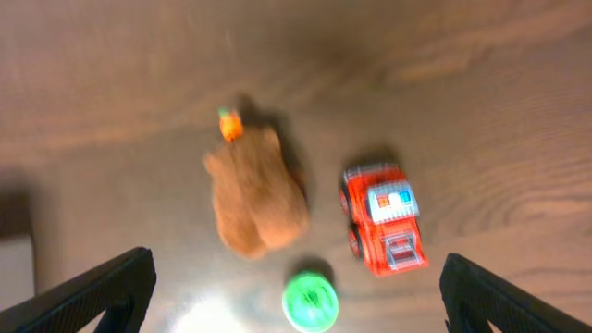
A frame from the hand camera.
> How far must the end effector move forward until its tips are level with the red toy truck at pixel (379, 203)? [cm]
Looks like 14.3 cm.
> sideways move needed to align with the red toy truck at pixel (379, 203)? [cm]
It comes to 7.1 cm to the right.
